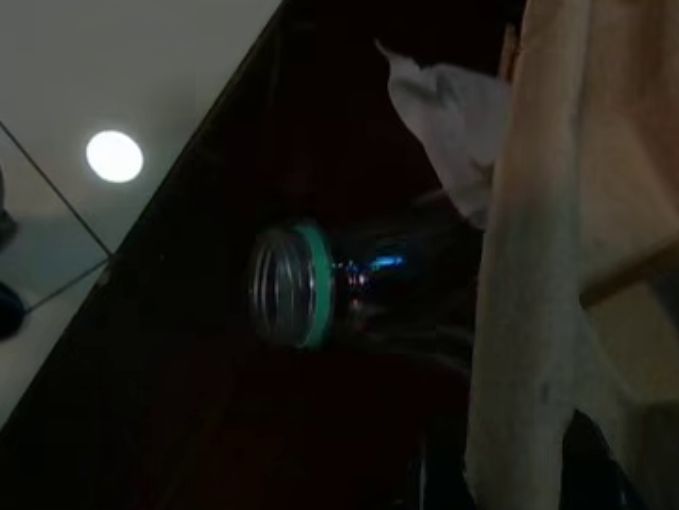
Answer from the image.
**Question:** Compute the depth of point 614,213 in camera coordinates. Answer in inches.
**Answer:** 4.9

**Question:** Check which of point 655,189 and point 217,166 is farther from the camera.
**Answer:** point 217,166

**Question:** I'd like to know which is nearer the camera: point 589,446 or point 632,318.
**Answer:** point 589,446

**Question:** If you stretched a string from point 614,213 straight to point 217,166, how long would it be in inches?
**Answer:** 4.7

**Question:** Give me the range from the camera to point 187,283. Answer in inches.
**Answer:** 7.8

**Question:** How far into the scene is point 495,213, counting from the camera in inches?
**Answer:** 3.9

